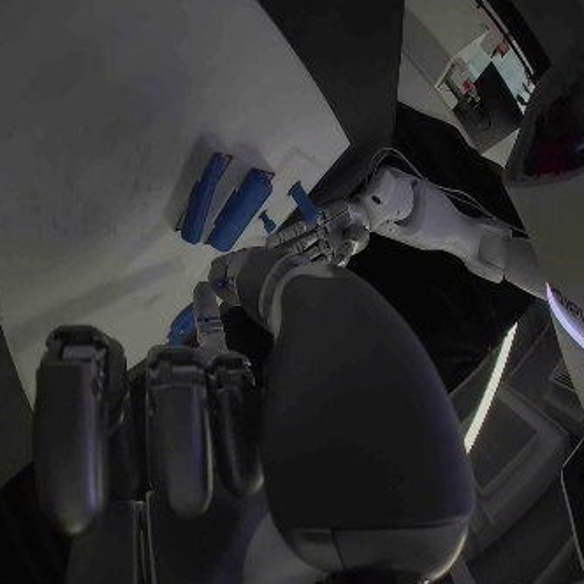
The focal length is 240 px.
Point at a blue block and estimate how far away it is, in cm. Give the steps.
Location: (255, 187)
Endpoints: (213, 247), (266, 173)
Apparent size = √((266 - 213)² + (247 - 173)²) = 91 px
Real size ≈ 6.2 cm
Depth = focal length × real size / apparent size = 240 × 6.2 / 91 = 16.4 cm
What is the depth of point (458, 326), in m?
1.069
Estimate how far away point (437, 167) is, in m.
0.949
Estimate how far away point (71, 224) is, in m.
0.089
